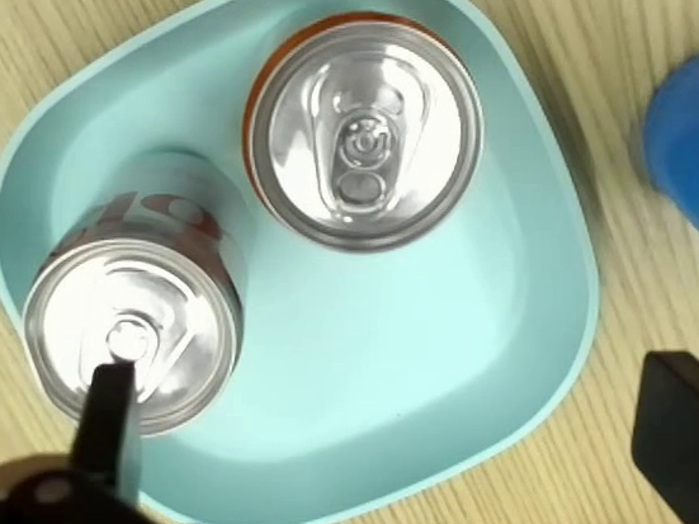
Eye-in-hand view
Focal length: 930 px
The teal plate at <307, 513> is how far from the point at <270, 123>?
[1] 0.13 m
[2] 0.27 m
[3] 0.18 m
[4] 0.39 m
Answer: 3
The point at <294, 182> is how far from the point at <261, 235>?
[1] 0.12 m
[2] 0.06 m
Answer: 1
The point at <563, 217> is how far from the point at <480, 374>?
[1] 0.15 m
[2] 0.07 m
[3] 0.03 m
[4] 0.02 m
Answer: 2
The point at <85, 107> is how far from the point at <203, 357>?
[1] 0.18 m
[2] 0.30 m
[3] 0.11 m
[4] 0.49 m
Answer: 3
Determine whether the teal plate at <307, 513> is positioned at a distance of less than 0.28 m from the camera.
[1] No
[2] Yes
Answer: 1
